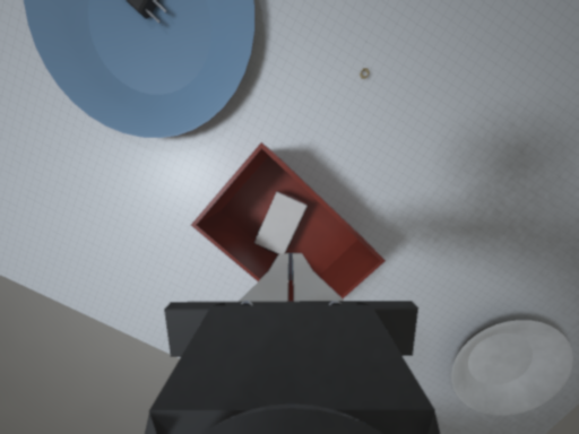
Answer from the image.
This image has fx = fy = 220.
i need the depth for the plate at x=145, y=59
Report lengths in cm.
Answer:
~25.4 centimeters.
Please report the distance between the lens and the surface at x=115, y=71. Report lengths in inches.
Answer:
~10.2 inches.
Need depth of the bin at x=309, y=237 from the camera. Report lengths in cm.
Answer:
~29.7 centimeters.
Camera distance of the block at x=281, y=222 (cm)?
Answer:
~26.6 centimeters.
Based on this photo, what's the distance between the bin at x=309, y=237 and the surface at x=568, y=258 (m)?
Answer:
~0.351 meters.
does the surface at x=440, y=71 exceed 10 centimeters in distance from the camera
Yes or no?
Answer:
Yes.
